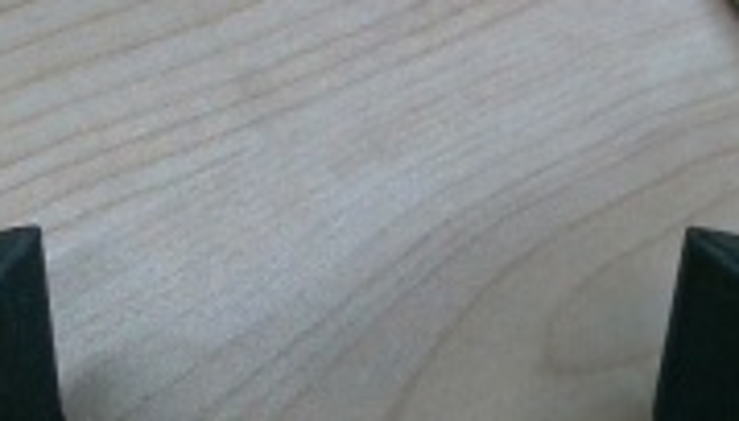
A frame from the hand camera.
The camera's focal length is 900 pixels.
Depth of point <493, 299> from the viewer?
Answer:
11.3cm
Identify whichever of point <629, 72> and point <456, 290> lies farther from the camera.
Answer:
Point <629, 72>
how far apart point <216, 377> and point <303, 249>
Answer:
2.0cm
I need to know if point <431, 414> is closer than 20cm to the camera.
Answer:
Yes
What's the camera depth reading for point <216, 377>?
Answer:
10.5cm
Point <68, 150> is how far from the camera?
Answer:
11.9cm
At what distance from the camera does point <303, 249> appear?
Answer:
11.4cm
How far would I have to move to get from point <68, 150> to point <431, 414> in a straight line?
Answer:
5.9cm
